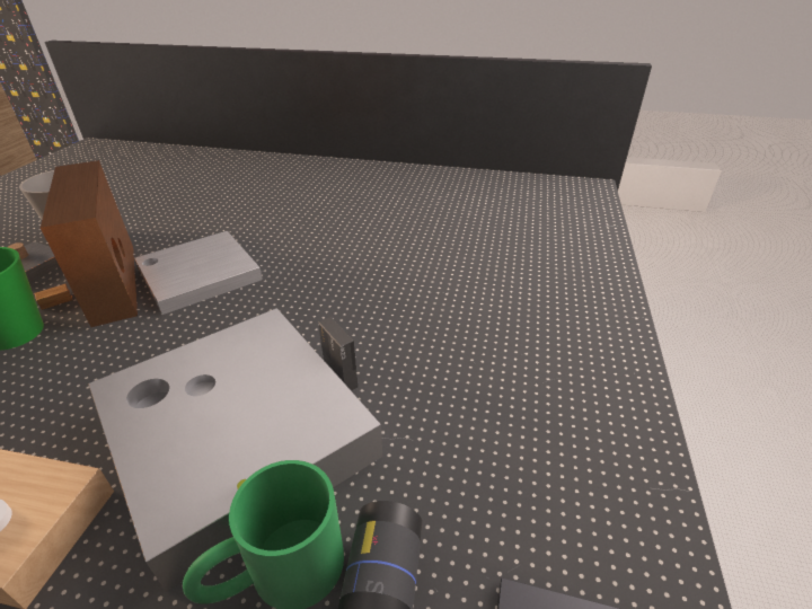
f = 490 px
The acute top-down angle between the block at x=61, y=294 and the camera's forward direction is 53°.
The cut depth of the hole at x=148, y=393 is 1.8 centimetres.
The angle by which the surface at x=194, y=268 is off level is 0°.
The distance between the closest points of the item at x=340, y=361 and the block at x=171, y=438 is 1.2 centimetres.
